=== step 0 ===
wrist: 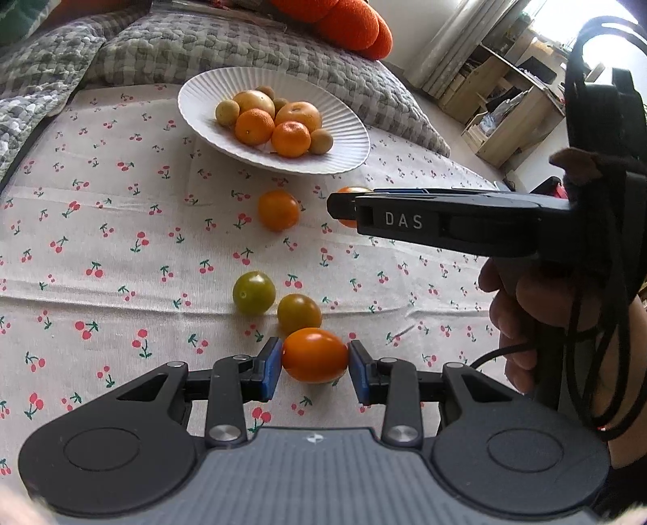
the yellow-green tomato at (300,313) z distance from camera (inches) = 8
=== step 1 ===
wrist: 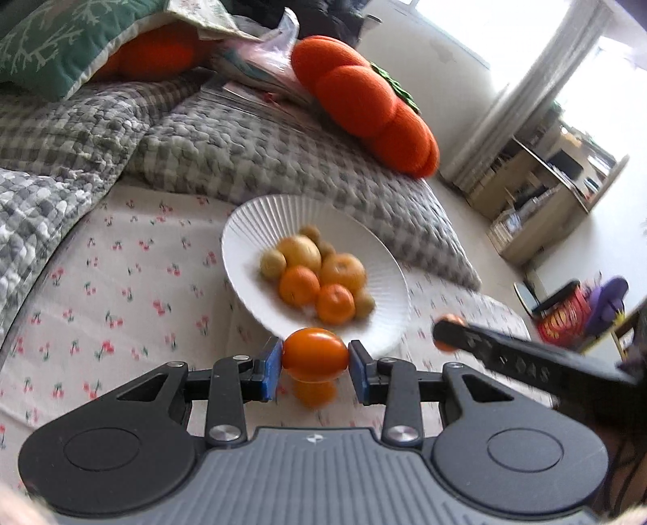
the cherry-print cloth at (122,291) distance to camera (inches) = 9
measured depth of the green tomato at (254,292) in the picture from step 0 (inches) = 8
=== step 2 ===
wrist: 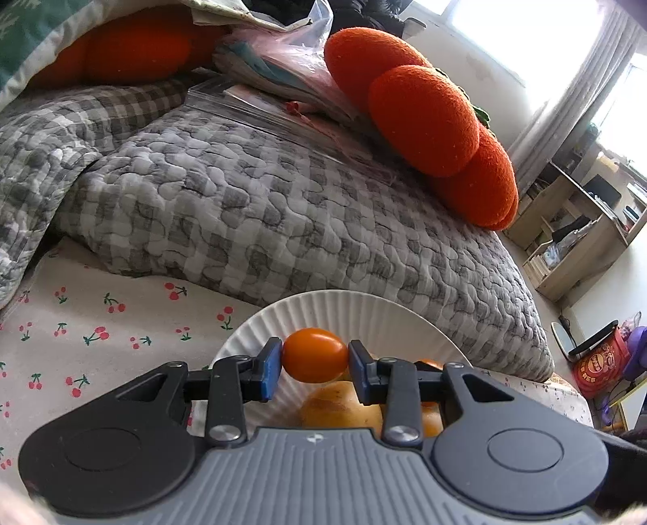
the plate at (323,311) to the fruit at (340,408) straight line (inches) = 3
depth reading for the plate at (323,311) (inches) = 8
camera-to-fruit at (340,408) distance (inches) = 6
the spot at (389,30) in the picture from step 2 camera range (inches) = 25
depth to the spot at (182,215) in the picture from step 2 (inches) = 7
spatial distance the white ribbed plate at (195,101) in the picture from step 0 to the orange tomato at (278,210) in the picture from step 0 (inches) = 6
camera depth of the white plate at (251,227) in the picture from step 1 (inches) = 12
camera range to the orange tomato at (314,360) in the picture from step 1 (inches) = 5
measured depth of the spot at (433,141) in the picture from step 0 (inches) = 19
